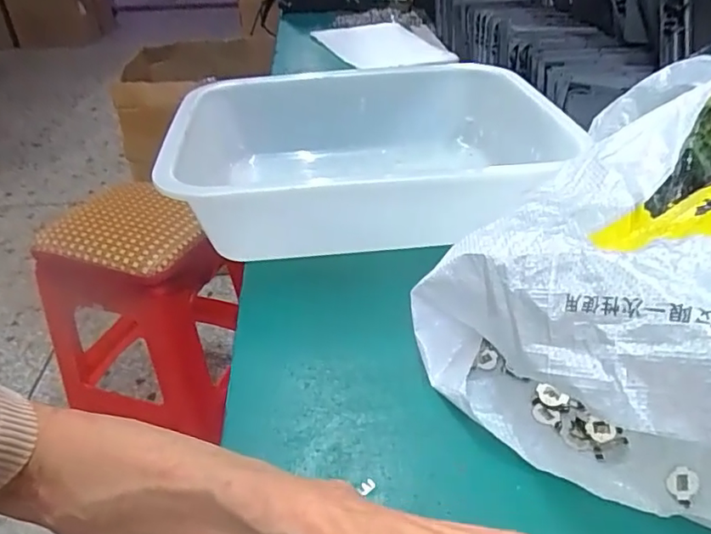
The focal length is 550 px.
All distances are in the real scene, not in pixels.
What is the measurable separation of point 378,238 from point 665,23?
0.432m

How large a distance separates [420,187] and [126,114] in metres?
1.311

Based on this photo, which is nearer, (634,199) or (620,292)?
(620,292)

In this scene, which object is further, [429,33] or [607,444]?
[429,33]

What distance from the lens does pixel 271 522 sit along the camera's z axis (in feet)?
0.763

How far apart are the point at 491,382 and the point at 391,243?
0.171 metres

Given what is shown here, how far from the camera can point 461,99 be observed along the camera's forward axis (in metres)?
0.660

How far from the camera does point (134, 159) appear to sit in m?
1.513

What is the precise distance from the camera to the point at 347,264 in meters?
0.510

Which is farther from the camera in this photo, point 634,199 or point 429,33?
point 429,33

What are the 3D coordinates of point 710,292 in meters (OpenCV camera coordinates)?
(0.144, 0.010, 0.223)

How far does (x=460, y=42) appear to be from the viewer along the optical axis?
3.445 feet

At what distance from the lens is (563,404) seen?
0.351m

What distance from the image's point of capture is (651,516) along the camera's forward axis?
28.7 cm

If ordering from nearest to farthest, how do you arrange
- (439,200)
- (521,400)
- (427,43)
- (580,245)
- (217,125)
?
(580,245) < (521,400) < (439,200) < (217,125) < (427,43)

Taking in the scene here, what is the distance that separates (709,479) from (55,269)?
100.3 centimetres

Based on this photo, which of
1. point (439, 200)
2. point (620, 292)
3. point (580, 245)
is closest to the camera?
point (620, 292)

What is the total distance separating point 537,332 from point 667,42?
0.520m

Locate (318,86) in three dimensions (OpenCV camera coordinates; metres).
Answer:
(-0.044, -0.216, 0.657)

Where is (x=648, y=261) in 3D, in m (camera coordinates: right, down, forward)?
(0.130, -0.002, 0.244)

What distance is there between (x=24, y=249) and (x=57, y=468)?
2.055 m

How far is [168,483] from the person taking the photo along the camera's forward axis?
272 millimetres

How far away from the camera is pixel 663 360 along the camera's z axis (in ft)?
0.728
